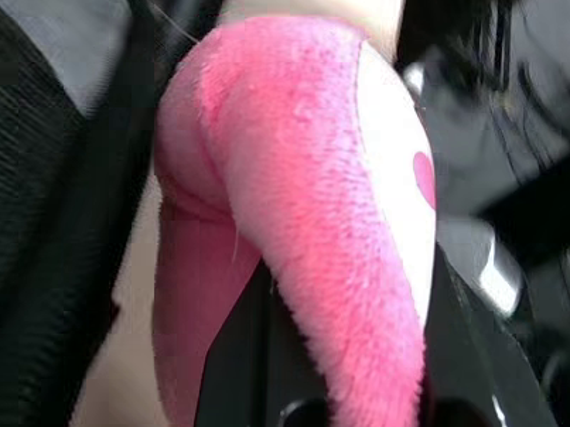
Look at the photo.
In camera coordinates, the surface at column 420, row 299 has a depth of 64 mm.
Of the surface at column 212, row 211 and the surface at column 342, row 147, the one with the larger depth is the surface at column 212, row 211.
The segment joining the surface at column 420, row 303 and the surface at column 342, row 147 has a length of 20 mm.
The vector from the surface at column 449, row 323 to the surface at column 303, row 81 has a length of 34 mm.
